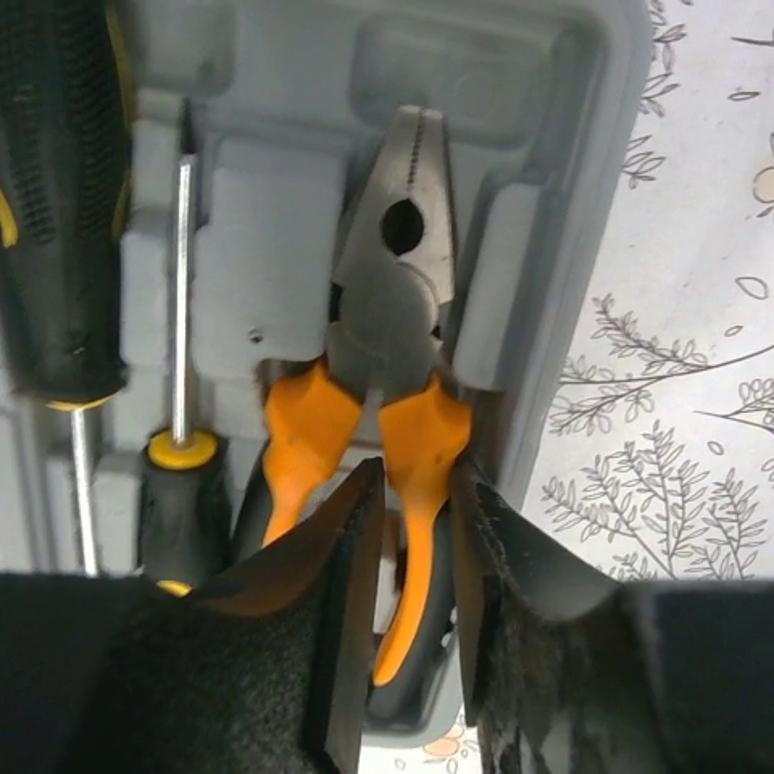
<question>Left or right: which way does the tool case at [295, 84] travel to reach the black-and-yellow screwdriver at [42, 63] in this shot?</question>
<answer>Left</answer>
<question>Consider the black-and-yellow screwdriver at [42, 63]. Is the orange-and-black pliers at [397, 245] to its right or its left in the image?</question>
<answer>Right</answer>
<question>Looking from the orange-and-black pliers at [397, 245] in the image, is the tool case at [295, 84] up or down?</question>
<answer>Up</answer>
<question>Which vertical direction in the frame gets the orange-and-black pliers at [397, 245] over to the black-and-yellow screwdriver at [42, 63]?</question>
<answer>Up</answer>
